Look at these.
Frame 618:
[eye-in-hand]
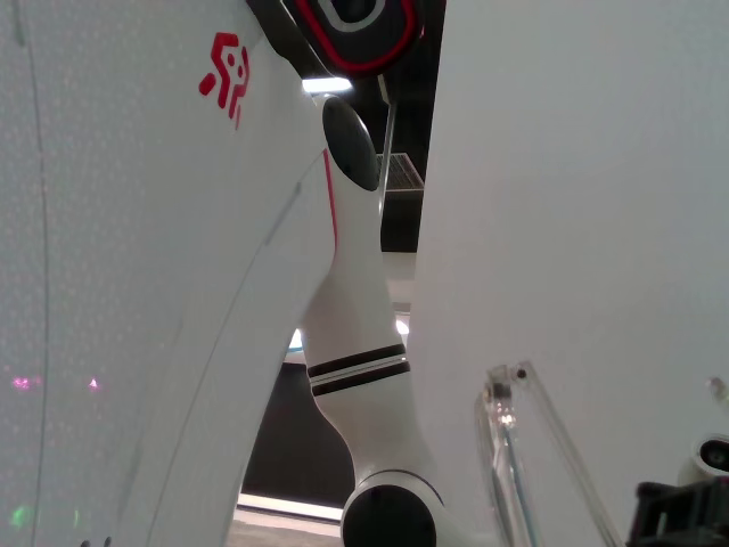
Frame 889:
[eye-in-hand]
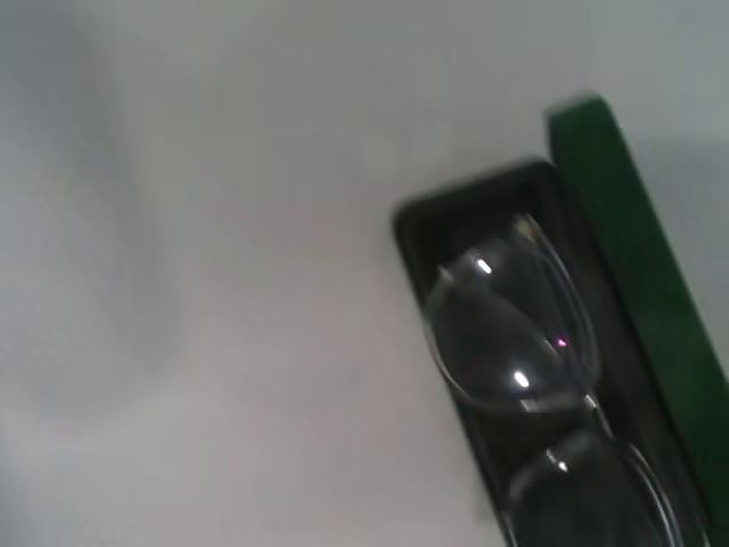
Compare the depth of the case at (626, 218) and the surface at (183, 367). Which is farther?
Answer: surface at (183, 367)
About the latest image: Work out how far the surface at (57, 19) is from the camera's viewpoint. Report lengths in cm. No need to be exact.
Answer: 29
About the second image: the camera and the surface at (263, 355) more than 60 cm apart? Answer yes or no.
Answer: No
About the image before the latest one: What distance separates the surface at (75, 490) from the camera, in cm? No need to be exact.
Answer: 18
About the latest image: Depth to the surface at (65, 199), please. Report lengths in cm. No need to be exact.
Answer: 28
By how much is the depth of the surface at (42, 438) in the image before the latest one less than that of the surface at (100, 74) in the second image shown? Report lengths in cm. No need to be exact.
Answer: 12
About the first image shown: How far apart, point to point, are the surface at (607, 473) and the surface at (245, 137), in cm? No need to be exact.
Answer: 54
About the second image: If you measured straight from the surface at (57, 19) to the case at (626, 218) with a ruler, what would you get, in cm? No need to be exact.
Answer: 25
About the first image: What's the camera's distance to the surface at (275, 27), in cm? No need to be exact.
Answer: 23
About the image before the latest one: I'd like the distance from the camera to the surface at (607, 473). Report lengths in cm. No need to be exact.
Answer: 65
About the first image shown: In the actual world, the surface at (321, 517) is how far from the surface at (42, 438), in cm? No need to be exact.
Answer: 349
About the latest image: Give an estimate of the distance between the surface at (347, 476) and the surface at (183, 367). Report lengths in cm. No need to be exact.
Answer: 8
